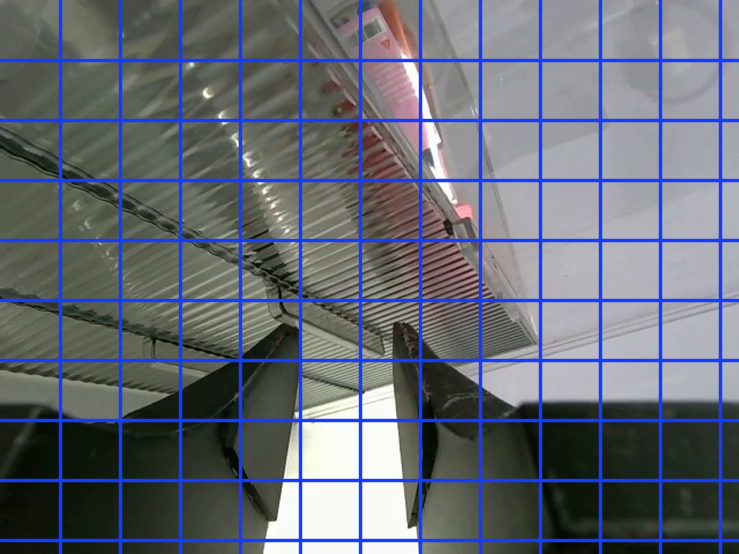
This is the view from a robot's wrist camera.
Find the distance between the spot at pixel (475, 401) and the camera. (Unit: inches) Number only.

3.2

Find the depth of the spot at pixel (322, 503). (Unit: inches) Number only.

11.6

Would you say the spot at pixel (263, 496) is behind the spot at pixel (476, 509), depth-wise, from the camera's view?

yep

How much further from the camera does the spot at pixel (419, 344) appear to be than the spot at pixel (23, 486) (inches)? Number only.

3.3

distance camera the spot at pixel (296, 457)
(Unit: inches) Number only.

11.3

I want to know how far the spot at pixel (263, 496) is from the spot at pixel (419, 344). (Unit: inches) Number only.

2.0

